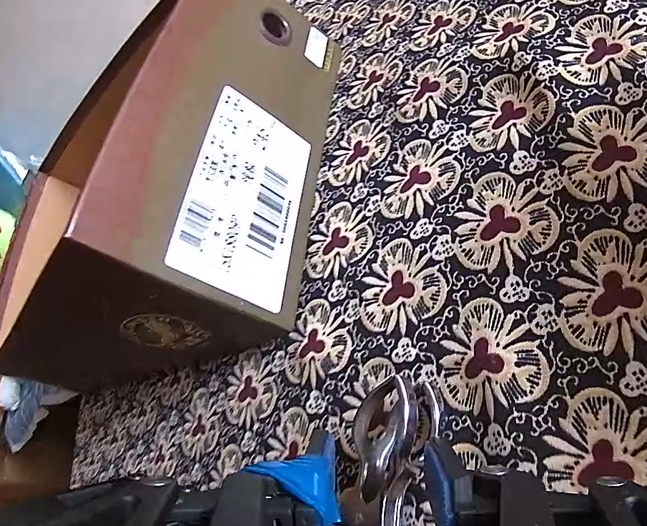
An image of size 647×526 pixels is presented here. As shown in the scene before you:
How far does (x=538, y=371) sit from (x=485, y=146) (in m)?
0.09

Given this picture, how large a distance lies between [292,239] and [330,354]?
60 millimetres

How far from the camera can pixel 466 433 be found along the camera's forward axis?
0.16 m

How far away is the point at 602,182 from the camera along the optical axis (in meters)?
0.15

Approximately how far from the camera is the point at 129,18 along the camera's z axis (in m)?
0.69

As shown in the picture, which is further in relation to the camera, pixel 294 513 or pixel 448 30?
pixel 448 30

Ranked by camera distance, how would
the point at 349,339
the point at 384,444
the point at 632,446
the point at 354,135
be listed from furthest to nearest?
the point at 354,135 > the point at 349,339 > the point at 384,444 > the point at 632,446

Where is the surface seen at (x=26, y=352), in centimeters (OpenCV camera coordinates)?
(-17.3, 4.7, 27.0)

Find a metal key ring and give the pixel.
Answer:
(388,429)

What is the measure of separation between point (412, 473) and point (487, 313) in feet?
0.19

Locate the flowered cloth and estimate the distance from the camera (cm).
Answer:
[526, 250], 16.6 cm

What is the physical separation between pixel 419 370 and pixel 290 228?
0.10 m

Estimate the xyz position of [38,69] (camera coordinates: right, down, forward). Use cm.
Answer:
(-47.6, -32.7, 75.5)

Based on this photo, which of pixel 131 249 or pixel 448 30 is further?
pixel 448 30

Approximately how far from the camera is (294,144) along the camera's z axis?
0.871ft

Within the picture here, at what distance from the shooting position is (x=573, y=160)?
0.535 feet

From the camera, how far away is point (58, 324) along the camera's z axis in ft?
0.76

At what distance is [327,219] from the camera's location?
256 millimetres

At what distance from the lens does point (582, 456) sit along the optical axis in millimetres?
125
